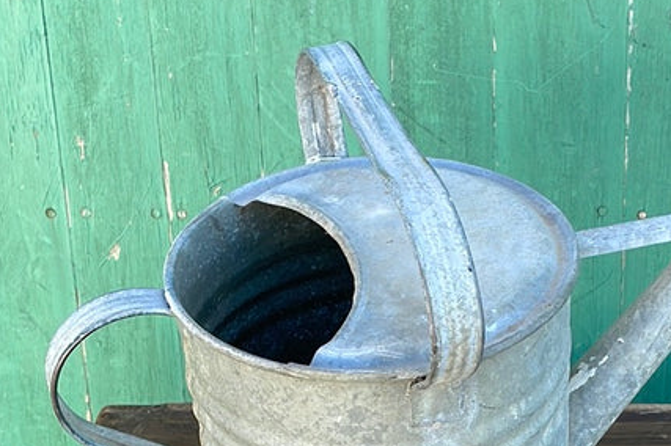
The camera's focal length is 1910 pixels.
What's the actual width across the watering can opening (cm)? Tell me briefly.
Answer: About 11.2 cm across.
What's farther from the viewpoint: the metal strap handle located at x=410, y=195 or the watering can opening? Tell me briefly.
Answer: It would be the watering can opening.
